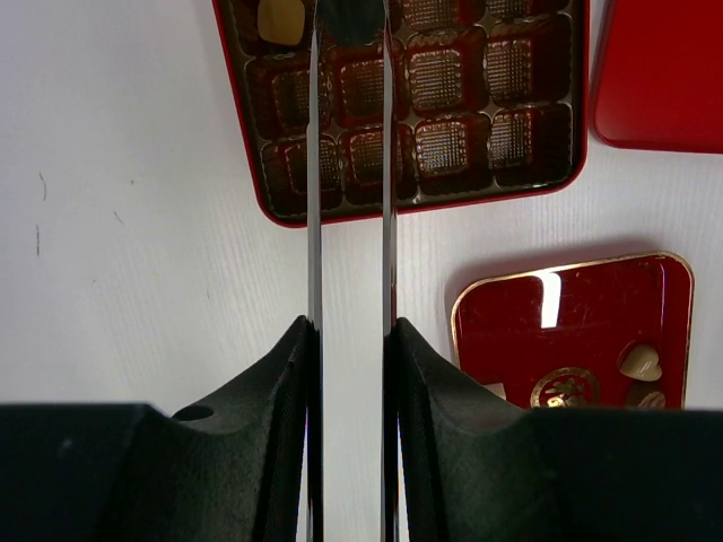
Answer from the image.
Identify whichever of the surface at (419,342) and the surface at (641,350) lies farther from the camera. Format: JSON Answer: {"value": "surface at (641,350)"}
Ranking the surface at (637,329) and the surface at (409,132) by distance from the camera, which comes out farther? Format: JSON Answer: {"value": "surface at (637,329)"}
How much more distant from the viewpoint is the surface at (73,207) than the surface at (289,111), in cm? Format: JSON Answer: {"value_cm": 4.4}
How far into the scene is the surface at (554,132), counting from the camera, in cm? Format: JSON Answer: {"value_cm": 24.7}
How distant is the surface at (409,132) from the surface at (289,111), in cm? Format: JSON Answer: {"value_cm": 7.6}
